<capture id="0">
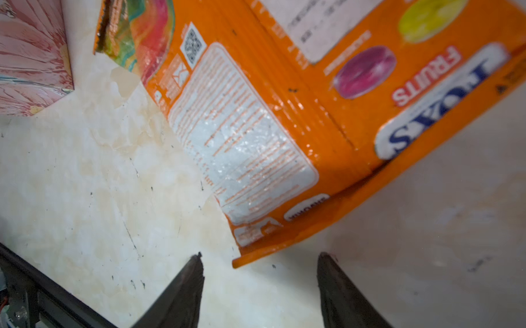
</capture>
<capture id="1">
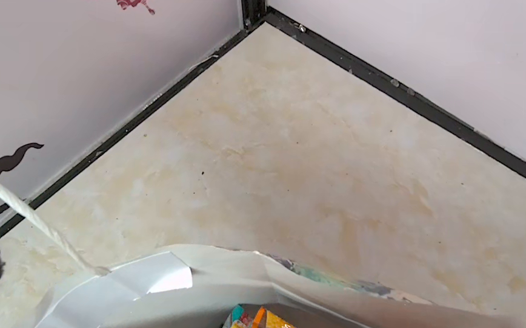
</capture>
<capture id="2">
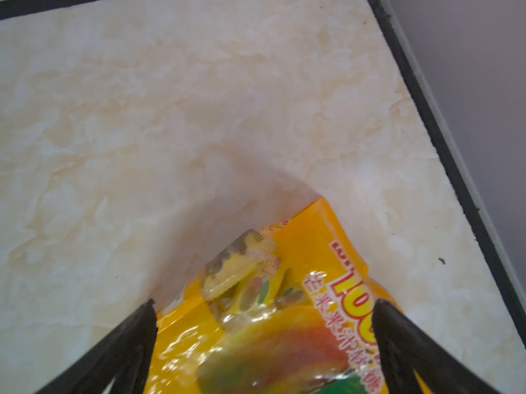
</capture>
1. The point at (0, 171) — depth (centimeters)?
17.7
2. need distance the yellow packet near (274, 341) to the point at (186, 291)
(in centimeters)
5.8
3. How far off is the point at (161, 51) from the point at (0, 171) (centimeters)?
16.2
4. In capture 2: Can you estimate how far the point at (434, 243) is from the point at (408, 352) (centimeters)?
18.1
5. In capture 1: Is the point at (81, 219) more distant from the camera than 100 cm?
No
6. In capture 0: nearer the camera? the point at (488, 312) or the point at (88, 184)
point at (488, 312)
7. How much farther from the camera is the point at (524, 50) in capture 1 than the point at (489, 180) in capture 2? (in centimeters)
23.4
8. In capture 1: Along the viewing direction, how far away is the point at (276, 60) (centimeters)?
63.4
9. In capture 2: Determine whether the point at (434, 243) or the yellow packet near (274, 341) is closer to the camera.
yellow packet near (274, 341)
